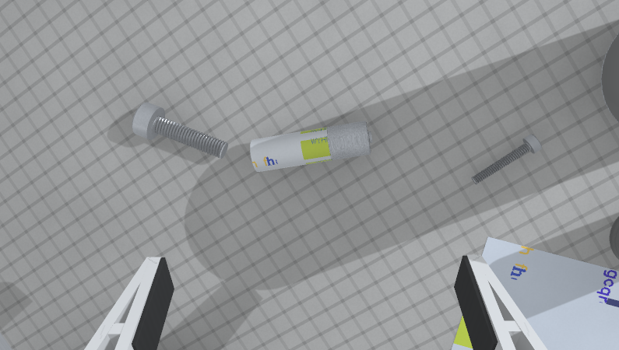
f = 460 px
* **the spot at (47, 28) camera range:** 21.1 cm
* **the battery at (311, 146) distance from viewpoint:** 19.0 cm
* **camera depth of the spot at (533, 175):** 19.5 cm
